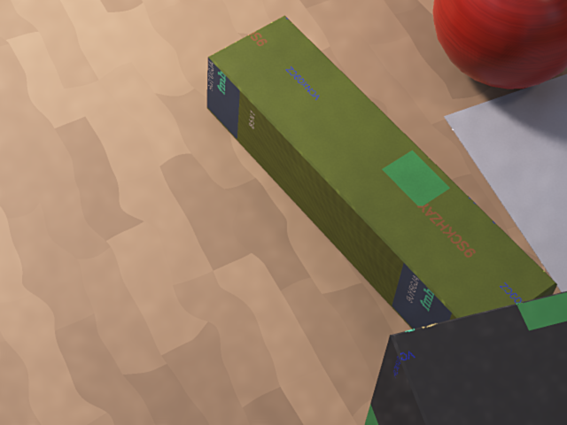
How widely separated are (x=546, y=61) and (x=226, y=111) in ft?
0.48

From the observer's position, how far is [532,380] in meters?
0.35

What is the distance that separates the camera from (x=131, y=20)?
623mm

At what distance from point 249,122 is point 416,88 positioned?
0.10m

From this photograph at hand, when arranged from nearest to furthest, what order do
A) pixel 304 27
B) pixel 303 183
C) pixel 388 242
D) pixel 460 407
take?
pixel 460 407 → pixel 388 242 → pixel 303 183 → pixel 304 27

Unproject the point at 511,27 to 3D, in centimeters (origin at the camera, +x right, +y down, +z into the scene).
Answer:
(10.2, -8.3, 56.1)

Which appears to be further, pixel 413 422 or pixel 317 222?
pixel 317 222

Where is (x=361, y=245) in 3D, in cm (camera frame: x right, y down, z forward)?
(3.3, 1.4, 53.3)

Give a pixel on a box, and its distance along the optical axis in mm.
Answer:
[366,181], 530 mm

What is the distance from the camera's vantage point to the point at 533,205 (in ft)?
1.89

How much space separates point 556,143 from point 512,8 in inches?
2.91

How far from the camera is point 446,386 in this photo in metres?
0.35

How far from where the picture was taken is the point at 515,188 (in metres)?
0.58

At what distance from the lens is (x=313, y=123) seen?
1.790 ft

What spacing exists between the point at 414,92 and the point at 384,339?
0.450ft

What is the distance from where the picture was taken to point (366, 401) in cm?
51.5

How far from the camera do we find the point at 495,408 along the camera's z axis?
34.5 cm
